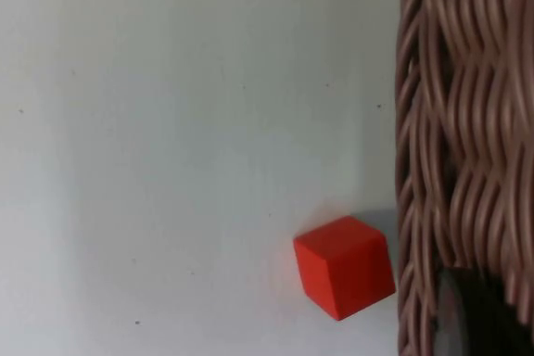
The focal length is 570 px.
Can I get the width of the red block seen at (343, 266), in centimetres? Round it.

4cm

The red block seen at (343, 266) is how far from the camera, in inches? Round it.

9in

